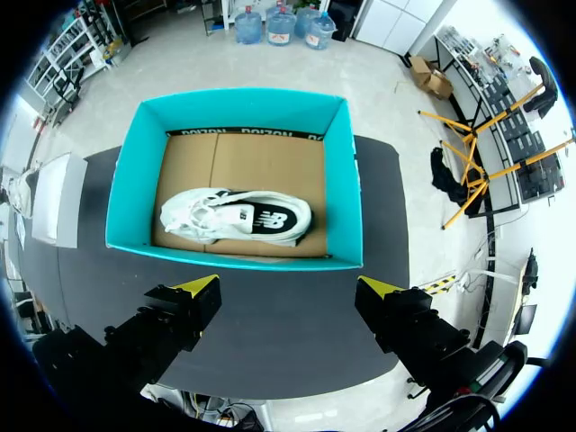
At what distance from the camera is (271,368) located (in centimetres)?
33.5

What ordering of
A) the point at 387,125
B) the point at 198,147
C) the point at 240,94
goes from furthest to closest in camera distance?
1. the point at 387,125
2. the point at 198,147
3. the point at 240,94

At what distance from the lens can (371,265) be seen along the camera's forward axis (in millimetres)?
401

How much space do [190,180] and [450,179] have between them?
2091 mm

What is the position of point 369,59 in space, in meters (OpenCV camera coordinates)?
(0.961, -1.846, 1.600)

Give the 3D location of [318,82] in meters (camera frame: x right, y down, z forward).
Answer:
(0.253, -1.169, 1.412)

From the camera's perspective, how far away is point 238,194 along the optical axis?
0.980 feet

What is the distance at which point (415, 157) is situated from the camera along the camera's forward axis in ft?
4.607

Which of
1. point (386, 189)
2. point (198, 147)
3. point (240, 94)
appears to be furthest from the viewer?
point (386, 189)

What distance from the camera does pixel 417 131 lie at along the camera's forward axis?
1470mm

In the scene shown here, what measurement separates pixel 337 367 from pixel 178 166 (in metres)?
0.626

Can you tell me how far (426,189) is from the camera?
1361 millimetres

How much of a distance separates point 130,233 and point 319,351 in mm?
477

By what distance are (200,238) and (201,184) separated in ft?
0.429

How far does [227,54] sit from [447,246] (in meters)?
2.880

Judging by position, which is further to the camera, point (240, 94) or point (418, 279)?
point (418, 279)

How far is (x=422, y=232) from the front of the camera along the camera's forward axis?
128.6 cm

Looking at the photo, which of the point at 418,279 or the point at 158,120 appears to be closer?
the point at 158,120

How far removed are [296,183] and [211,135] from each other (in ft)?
0.769

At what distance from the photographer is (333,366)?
0.349 metres

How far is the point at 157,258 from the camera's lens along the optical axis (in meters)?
0.348

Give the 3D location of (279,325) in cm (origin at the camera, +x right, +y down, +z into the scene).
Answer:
(-2.3, 24.2, 35.7)

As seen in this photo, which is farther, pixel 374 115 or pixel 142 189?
pixel 374 115
